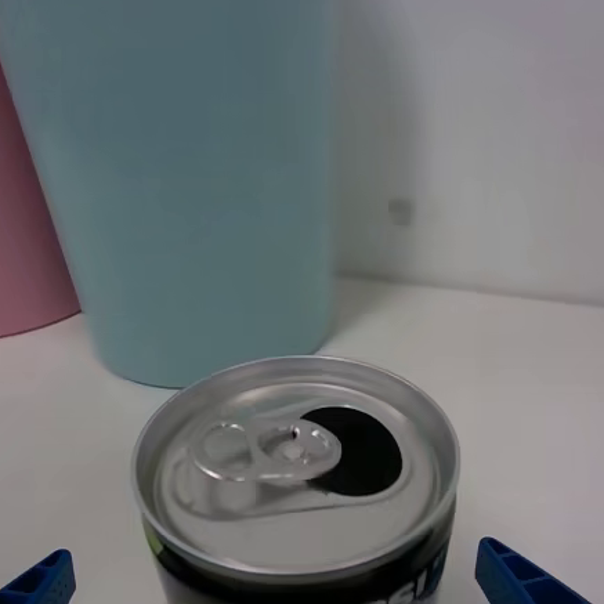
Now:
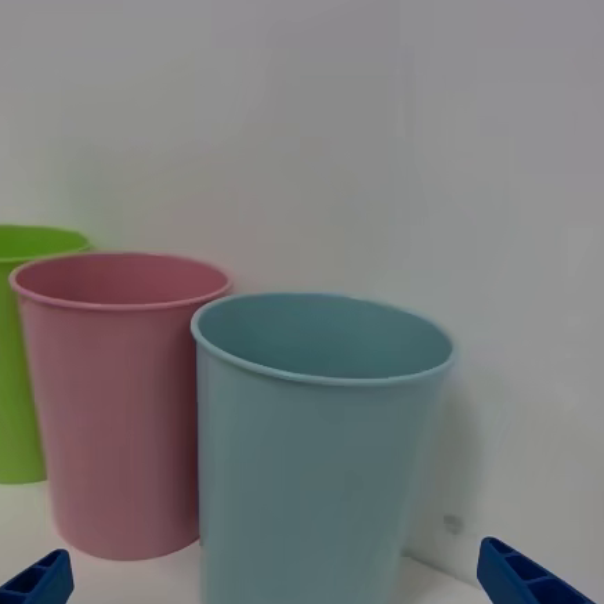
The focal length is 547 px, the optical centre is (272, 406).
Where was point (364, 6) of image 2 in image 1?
out of view
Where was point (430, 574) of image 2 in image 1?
[380, 288]
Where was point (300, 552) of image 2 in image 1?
[171, 189]
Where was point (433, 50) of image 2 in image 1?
out of view
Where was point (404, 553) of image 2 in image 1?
[346, 277]
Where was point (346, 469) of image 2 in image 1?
[194, 4]
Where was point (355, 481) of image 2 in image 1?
[216, 32]
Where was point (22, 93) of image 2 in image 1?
out of view
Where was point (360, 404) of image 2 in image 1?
out of view
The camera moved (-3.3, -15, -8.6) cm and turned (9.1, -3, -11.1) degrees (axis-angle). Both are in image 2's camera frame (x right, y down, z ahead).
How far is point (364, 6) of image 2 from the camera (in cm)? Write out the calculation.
In image 1: out of view, so can't triangulate
Estimated depth: about 35.2 cm
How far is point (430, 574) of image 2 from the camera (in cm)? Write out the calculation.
In image 1: (380, 288)
Lens distortion: small
Corrected for the turn = (380, 288) rotated by (-9.1, 3, 11.1) degrees = (420, 401)
Parallax in y = 401 - 574 = -173 px
Pixels from centre = 401 - 406 = -5 px
Depth = (focal length * move down - pixels from centre * move ahead) / parallax = (547 * (-15) - (-5) * (-8.6)) / (-173) = (-8205 - 43) / (-173) = -8248 / (-173) = 47.7 cm
